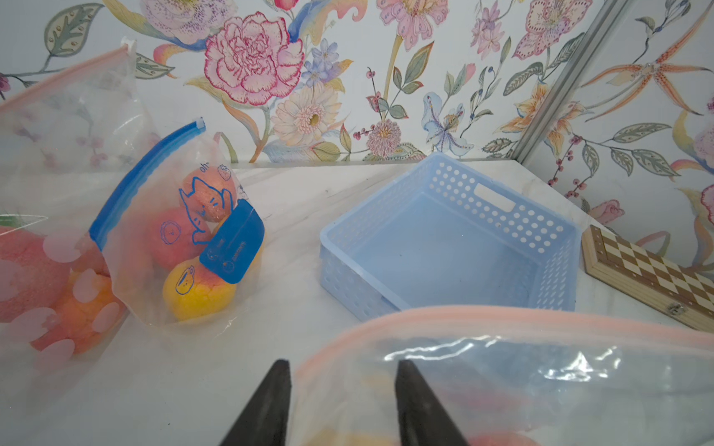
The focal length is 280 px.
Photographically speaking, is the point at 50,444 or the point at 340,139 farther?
the point at 340,139

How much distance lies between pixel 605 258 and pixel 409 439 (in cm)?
58.2

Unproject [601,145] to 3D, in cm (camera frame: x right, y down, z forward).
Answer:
(58.1, -17.4, 69.6)

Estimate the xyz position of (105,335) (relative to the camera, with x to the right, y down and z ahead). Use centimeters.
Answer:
(-22.7, 9.5, 24.4)

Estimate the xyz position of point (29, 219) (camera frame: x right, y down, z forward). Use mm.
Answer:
(-225, -2, 182)

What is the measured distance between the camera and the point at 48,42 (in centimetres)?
33.0

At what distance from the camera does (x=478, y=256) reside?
0.463m

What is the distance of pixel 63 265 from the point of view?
0.192 meters

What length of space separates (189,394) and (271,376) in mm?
222

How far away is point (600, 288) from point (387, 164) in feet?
1.453

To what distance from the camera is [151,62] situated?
38.3cm

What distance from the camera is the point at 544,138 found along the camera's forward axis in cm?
80.8

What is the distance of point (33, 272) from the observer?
176mm

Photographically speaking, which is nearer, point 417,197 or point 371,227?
point 371,227

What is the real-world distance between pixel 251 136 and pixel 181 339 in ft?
1.139

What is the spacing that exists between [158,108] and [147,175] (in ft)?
0.882

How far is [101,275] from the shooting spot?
22.6cm

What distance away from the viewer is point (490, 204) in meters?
0.493

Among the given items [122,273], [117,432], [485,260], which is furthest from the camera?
[485,260]

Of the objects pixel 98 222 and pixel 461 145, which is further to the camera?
pixel 461 145

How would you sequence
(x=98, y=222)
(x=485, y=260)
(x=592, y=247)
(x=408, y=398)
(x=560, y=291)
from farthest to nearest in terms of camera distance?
(x=592, y=247), (x=485, y=260), (x=560, y=291), (x=98, y=222), (x=408, y=398)

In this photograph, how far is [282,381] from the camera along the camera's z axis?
3.37 inches

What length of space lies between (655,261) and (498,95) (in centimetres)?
44.2
